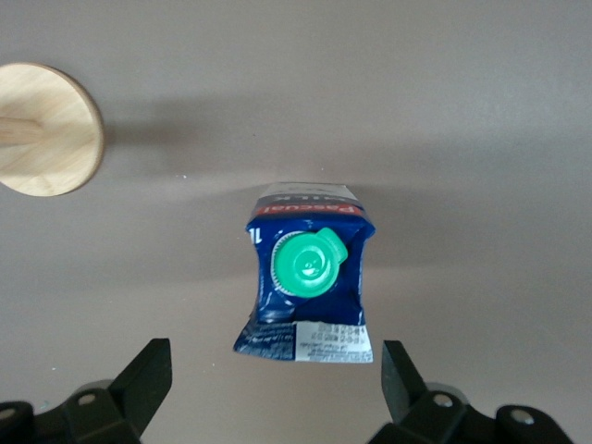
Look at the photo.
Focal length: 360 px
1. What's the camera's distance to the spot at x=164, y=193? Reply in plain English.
Approximately 36.3 cm.
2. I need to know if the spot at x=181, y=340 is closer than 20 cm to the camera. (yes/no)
no
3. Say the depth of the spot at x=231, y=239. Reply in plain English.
The camera is 37.4 cm from the spot at x=231, y=239.
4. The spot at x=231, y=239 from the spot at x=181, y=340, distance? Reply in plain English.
I'd say 13.3 cm.
